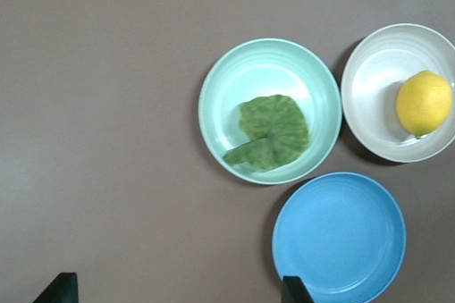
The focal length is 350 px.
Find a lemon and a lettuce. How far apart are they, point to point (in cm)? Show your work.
Lemon: pixel (424, 101), depth ≈ 46.8 cm
Lettuce: pixel (273, 130), depth ≈ 49.2 cm
Gap in the image plane ≈ 20.5 cm
Depth gap = 49.2 − 46.8 = 2.4 cm
Total distance = √(gap in the image plane² + depth gap²) = √(20.5² + 2.4²) = 20.6 cm
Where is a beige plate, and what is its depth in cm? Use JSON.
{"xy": [378, 69], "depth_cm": 51.1}
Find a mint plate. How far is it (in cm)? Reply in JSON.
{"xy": [225, 87], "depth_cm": 48.6}
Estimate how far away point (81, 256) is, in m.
0.477
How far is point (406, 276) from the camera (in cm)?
52.8
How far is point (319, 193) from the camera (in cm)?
50.3
